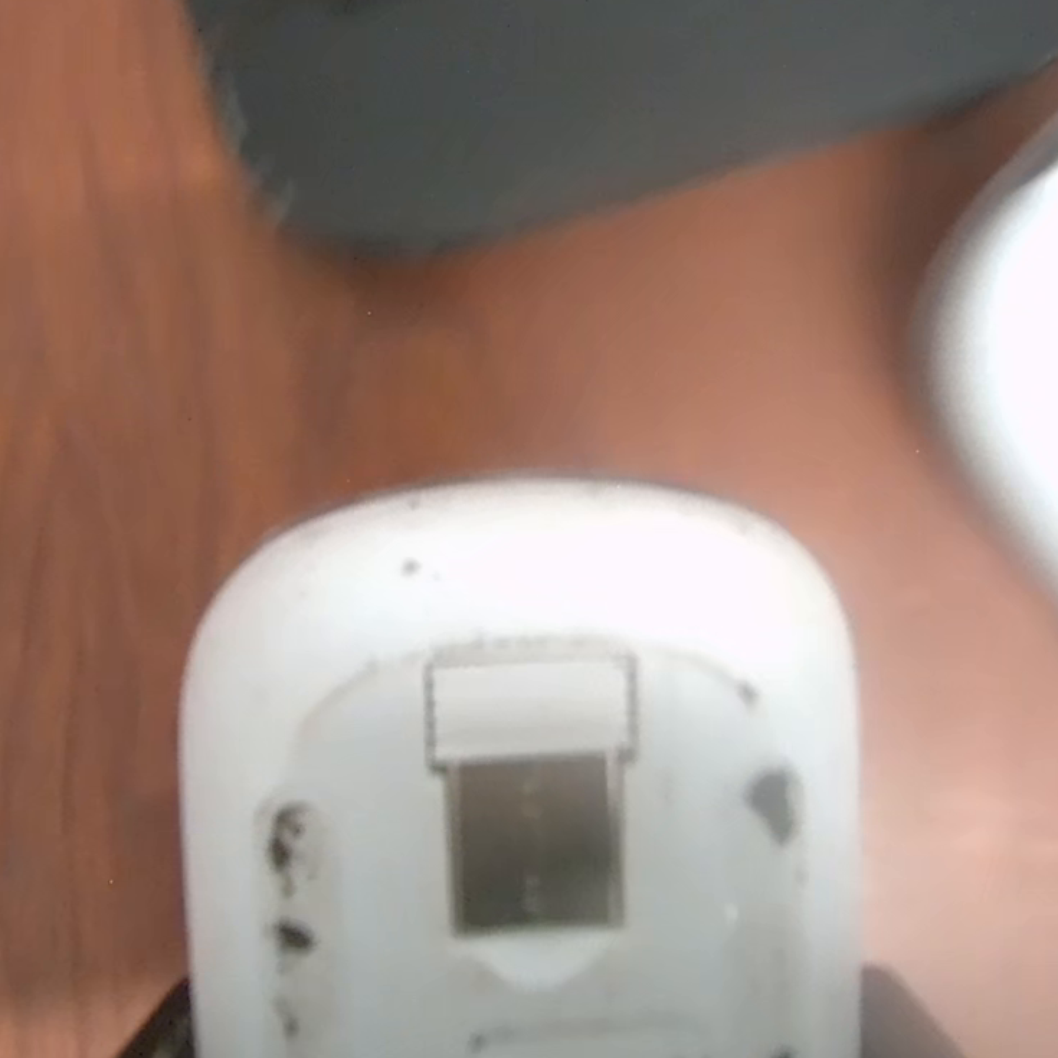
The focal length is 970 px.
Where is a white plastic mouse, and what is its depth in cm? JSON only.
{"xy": [518, 733], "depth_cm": 6.2}
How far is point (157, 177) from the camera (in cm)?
11.7
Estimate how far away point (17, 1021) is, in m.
0.12
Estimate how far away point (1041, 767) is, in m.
0.13
